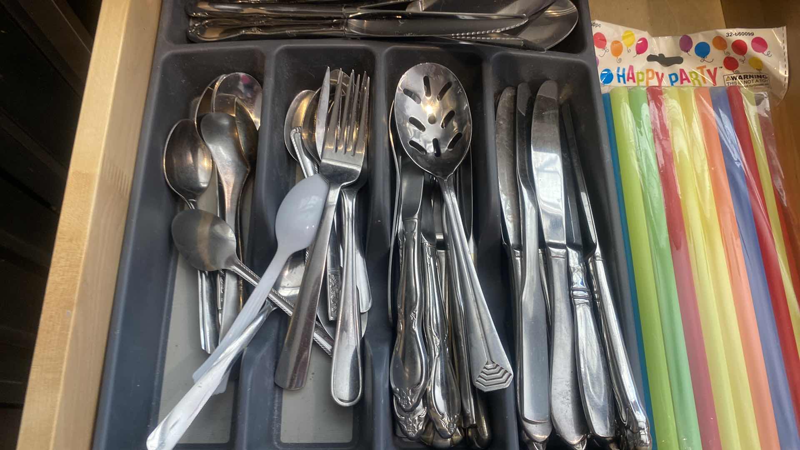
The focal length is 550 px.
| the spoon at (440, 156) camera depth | 35.0 centimetres. |
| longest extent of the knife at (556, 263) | 20.8 centimetres. |
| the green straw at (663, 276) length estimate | 21.4 centimetres. |
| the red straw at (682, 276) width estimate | 1.0 centimetres. |
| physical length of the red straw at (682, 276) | 21.8 centimetres. |
